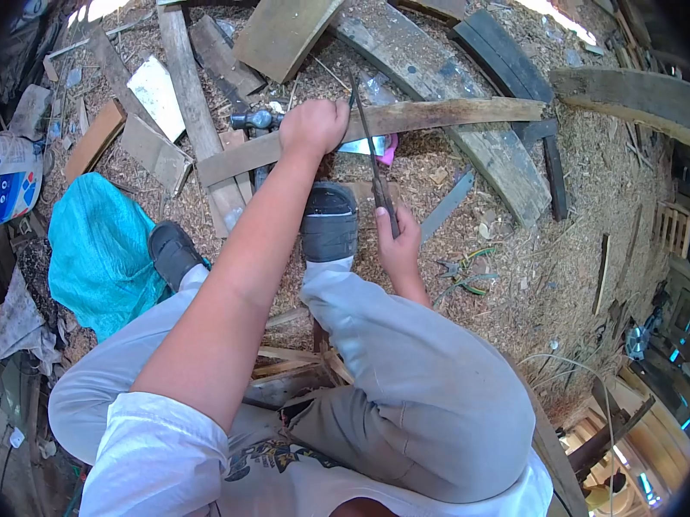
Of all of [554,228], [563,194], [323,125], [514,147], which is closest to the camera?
[323,125]

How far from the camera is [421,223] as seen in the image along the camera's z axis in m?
0.570

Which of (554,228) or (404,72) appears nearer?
(404,72)

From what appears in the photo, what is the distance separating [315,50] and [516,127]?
1.488 feet

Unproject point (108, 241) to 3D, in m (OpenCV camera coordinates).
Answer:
(-0.496, -0.040, 0.390)

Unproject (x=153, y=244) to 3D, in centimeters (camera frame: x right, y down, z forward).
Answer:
(-43.6, -3.6, 48.9)

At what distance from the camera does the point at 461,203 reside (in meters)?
0.550

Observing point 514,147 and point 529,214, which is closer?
point 514,147

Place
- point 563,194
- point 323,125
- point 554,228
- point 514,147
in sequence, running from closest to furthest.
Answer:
point 323,125 → point 514,147 → point 563,194 → point 554,228

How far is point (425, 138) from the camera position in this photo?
478 mm

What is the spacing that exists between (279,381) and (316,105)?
1.662 ft

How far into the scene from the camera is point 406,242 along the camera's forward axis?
1.346ft

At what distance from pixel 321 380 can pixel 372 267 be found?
0.275 m

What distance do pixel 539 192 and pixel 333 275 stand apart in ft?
1.668

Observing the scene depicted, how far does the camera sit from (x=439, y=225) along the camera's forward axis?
1.904 feet

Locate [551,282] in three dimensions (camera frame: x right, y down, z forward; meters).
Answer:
(0.640, 0.069, 0.636)

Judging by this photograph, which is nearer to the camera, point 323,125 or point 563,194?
point 323,125

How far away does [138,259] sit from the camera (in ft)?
1.510

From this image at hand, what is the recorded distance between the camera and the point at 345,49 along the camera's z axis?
379 mm

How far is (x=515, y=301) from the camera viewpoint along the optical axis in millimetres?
646

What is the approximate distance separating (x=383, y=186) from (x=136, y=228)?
0.541 metres

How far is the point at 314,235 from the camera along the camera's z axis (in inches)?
18.56

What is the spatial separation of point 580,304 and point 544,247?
0.360 m
